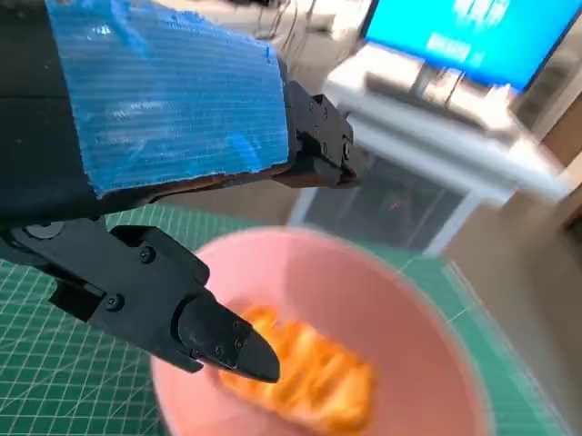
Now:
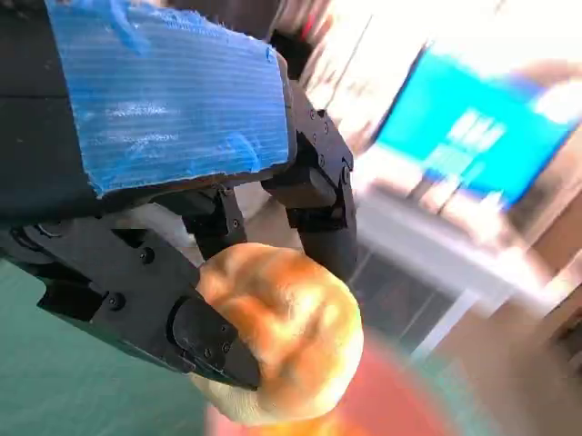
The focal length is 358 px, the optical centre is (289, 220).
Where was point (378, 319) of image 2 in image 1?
[385, 227]
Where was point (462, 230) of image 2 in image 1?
[471, 121]
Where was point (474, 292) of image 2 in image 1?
[483, 189]
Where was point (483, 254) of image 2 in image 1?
[493, 146]
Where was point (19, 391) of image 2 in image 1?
out of view
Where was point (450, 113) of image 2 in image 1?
out of view
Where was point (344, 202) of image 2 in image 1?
moved
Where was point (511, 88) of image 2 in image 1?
out of view
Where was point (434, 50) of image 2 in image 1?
out of view
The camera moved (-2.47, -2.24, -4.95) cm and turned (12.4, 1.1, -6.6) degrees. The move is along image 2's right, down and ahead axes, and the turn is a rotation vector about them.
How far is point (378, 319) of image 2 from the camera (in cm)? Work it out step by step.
Match in image 1: (385, 227)
Lens distortion: small
Corrected for the turn = (385, 227) rotated by (-12.4, -1.1, 6.6) degrees = (375, 317)
Shift in x = 375 - 378 = -3 px, too small to triangulate
Depth by eye ≈ 126.9 cm
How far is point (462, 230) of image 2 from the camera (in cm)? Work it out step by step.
Match in image 1: (471, 121)
Lens distortion: small
Corrected for the turn = (471, 121) rotated by (-12.4, -1.1, 6.6) degrees = (463, 221)
Shift in y = 221 - 230 = -9 px, too small to triangulate
Depth by eye ≈ 115.9 cm
